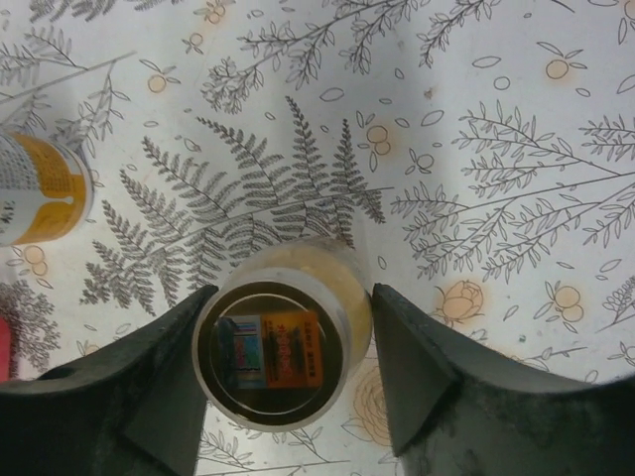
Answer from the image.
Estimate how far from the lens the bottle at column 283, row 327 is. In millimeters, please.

107 mm.

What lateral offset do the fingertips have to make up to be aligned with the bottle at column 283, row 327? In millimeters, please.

Estimate: 3 mm to the left.

